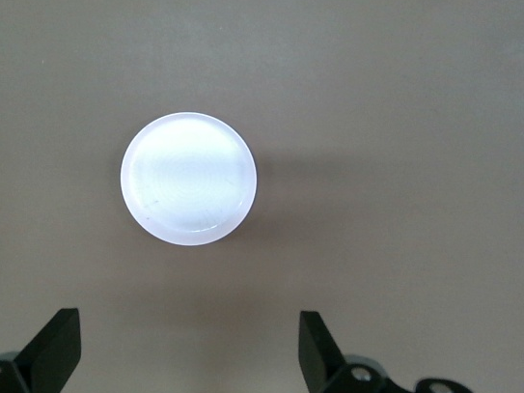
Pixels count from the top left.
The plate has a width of 7.3 inches.
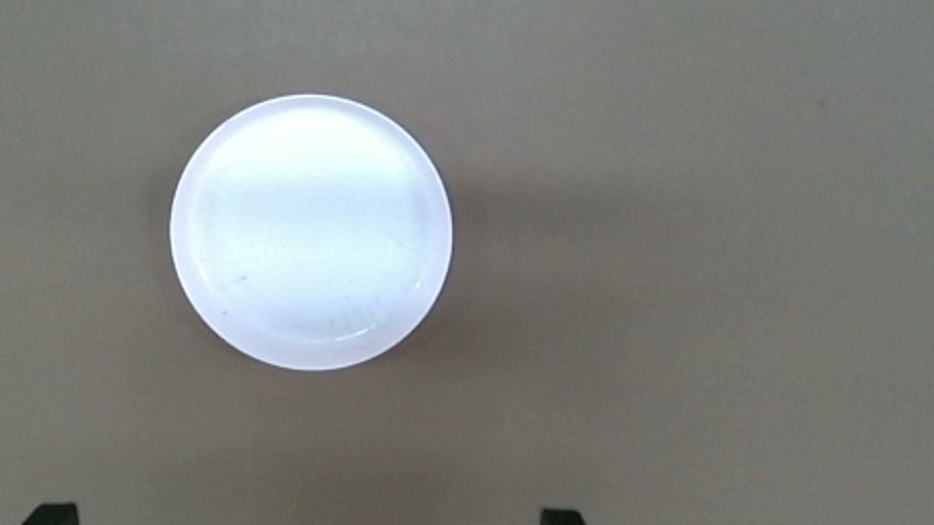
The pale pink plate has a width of 7.3 inches.
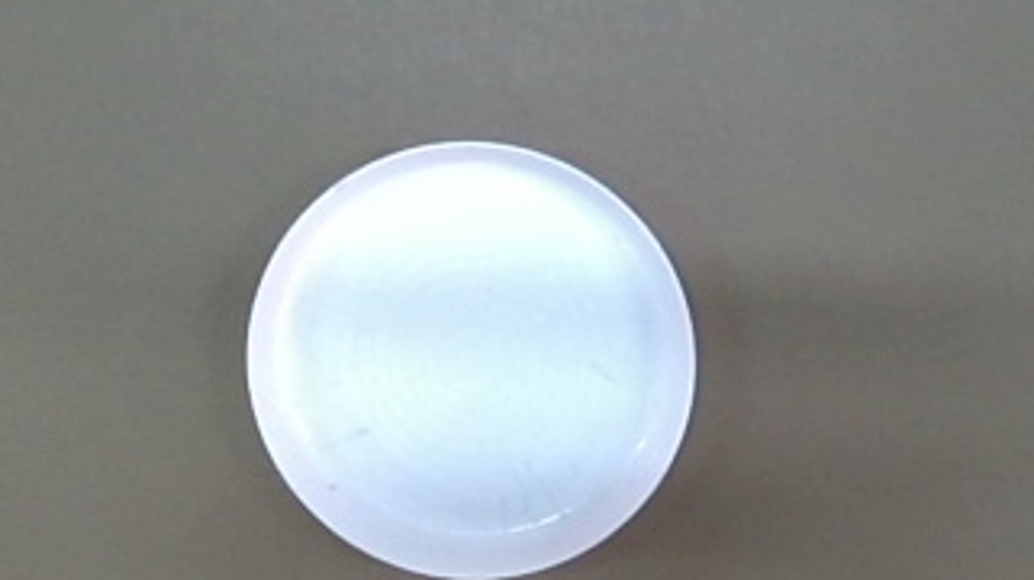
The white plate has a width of 7.4 inches.
